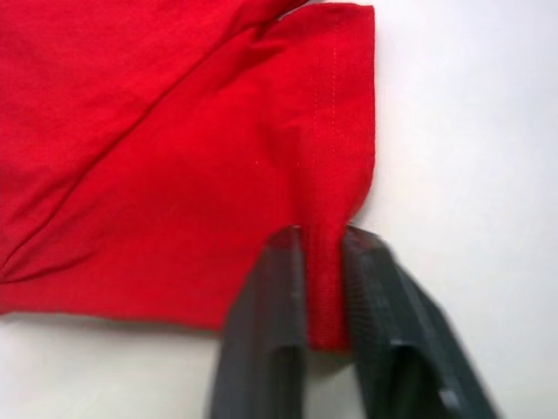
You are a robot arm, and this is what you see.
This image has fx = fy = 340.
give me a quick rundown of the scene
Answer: A piece of red fabric, possibly part of a garment, lies on a plain white surface. Two dark gripper fingers reach in from the bottom and are at its lower right corner. The rest of the surface in view looks empty.
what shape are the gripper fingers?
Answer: long, narrowing toward the tips
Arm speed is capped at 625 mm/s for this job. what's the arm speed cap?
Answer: 625 mm/s
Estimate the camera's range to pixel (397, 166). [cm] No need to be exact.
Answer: ~11 centimeters
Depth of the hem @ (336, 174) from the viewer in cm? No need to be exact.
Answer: ~10 centimeters
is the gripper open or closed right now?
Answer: It's closed, pinching something between its fingers.
